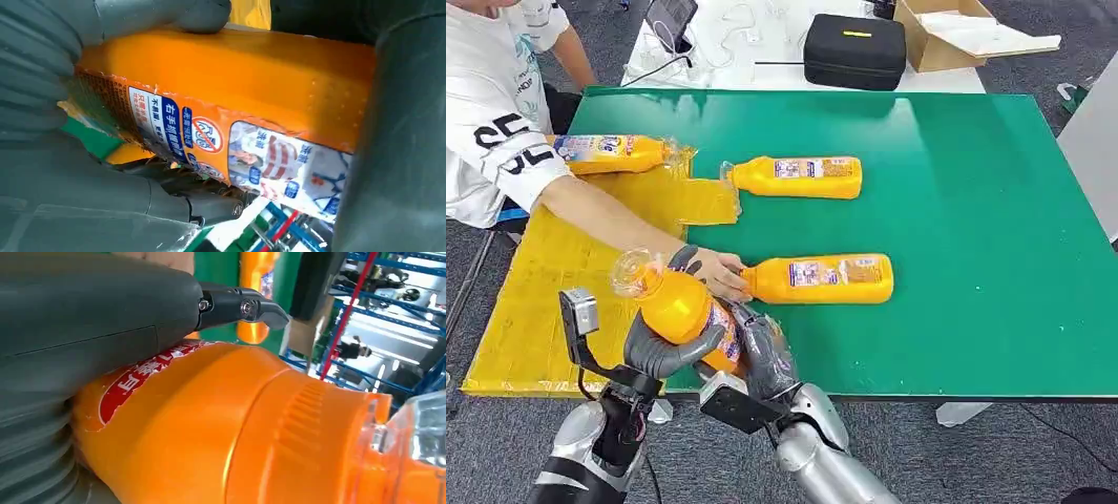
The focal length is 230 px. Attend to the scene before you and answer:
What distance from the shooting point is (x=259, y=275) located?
0.41m

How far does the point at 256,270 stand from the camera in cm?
39.5

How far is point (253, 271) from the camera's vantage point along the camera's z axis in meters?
0.39
